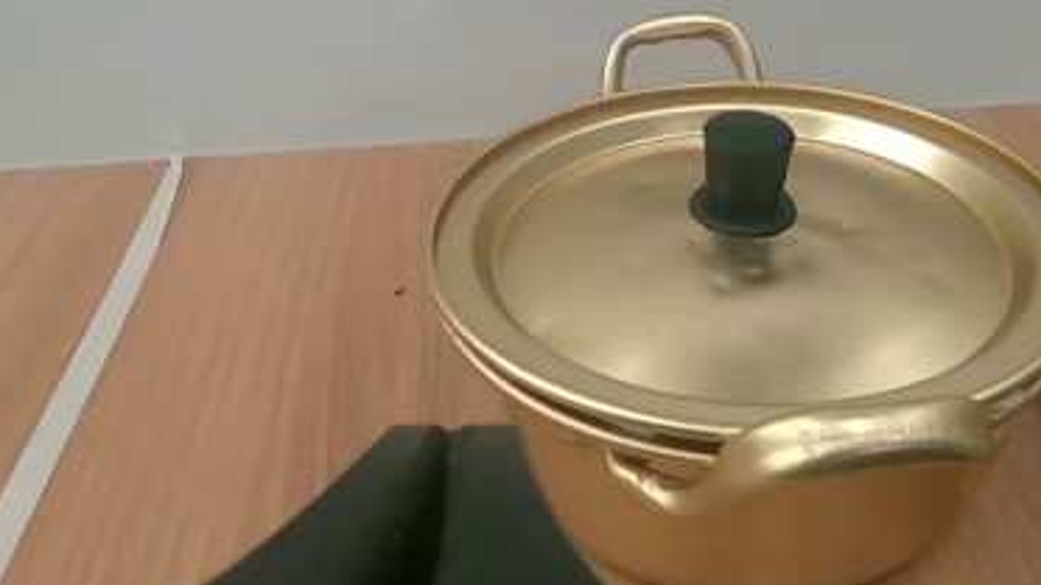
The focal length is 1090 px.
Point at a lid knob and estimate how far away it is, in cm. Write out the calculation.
Location: (740, 202)
Opposite edges: (742, 110), (742, 236)
Apparent span = 236 - 110 = 126 px
True span: about 3.2 cm
Distance = focal length * true span / apparent span = 1090 * 3.2 / 126 = 27.7 cm
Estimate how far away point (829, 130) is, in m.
0.340
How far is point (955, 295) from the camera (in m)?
0.258
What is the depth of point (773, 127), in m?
0.276
